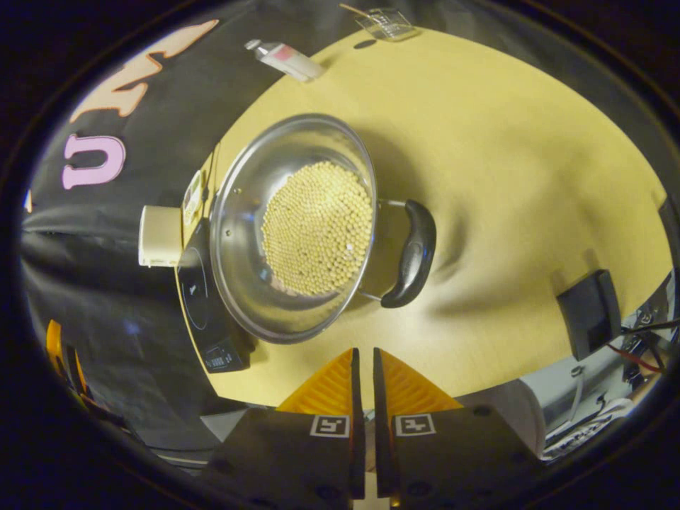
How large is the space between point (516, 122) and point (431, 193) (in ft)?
0.459

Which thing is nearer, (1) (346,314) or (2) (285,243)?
(1) (346,314)

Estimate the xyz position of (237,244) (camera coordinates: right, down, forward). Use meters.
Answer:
(-0.159, -0.020, 0.329)

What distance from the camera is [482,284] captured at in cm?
17.1

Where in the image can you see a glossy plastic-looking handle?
(411, 253)

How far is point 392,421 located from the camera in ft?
0.198

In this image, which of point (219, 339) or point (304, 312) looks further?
point (219, 339)

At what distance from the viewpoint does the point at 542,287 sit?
0.136m

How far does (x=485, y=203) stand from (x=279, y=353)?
383 mm

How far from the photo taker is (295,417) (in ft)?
0.202

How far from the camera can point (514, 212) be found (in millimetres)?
153

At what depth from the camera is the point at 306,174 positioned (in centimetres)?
29.2

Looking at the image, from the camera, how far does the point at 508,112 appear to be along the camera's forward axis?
0.474 feet

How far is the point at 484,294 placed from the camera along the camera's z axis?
0.557ft

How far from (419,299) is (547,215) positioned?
15.4 centimetres

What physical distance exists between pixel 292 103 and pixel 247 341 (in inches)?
21.98

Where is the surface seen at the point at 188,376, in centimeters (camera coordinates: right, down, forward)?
(-66.7, 57.2, 67.7)

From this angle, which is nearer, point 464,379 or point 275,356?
point 464,379
